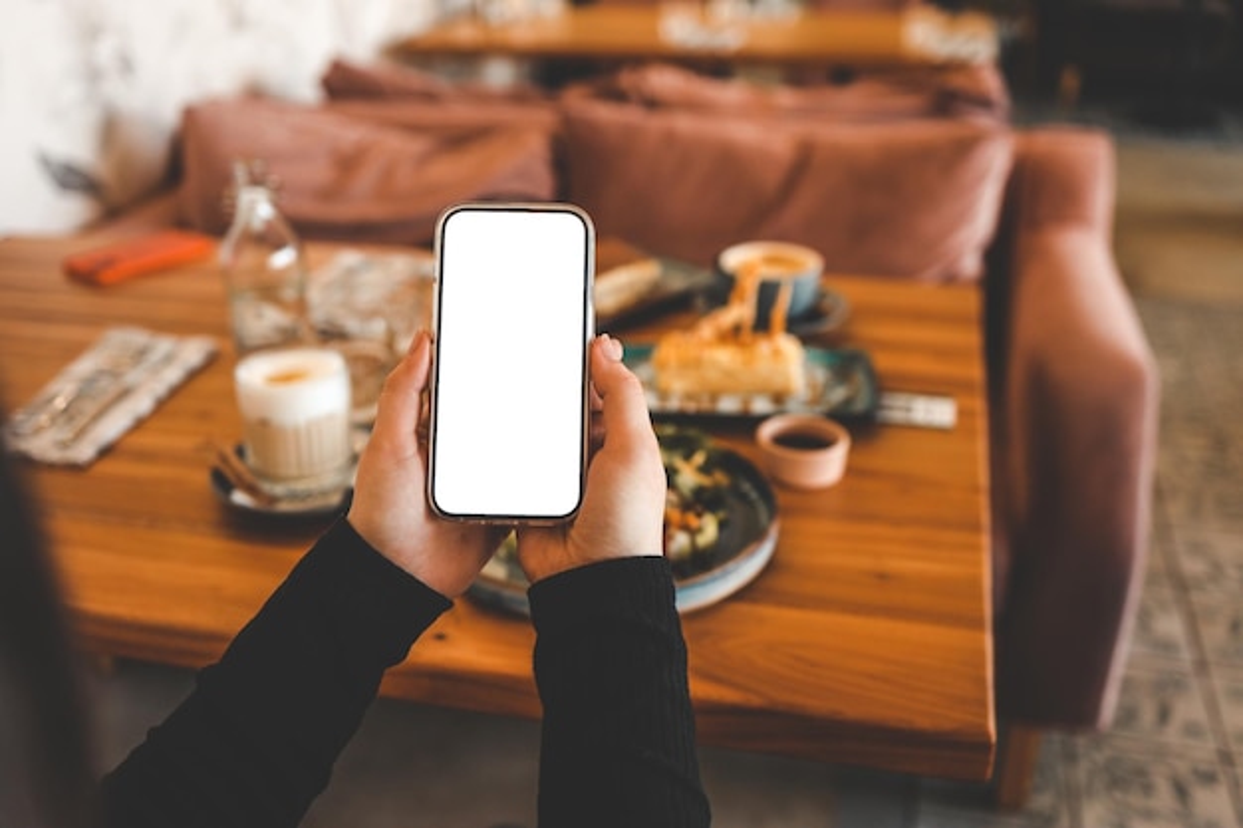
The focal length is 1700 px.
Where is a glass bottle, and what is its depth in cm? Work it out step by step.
Location: (263, 267)
Endpoints: (249, 163), (273, 346)
Size in pixels = √((273 - 249)² + (346 - 163)²) = 185 px
Actual size ≈ 19.8 cm
Depth = focal length · actual size / size in pixels = 1700 · 19.8 / 185 = 181.9 cm
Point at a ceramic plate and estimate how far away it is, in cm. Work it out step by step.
Location: (695, 570)
Endpoints: (469, 594), (775, 515)
Size in pixels = √((775 - 469)² + (594 - 515)²) = 316 px
Actual size ≈ 26.3 cm
Depth = focal length · actual size / size in pixels = 1700 · 26.3 / 316 = 141.5 cm
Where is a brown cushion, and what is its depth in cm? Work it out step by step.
Location: (791, 187)
Endpoints: (568, 167), (997, 203)
Size in pixels = √((997 - 568)² + (203 - 167)²) = 431 px
Actual size ≈ 62.1 cm
Depth = focal length · actual size / size in pixels = 1700 · 62.1 / 431 = 244.9 cm
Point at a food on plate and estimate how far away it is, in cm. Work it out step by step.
Location: (733, 348)
Endpoints: (656, 372), (791, 334)
Size in pixels = √((791 - 656)² + (372 - 334)²) = 140 px
Actual size ≈ 14.1 cm
Depth = focal length · actual size / size in pixels = 1700 · 14.1 / 140 = 171.2 cm
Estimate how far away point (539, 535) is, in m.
1.216
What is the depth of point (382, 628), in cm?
116.4
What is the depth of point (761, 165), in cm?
247.2
